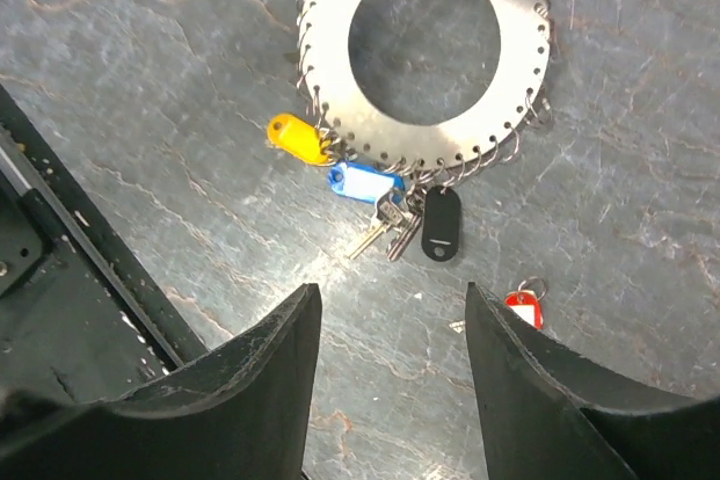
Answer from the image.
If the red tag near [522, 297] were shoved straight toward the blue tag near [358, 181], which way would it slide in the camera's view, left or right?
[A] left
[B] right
A
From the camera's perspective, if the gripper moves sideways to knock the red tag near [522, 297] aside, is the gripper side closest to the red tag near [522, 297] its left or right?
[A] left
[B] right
B
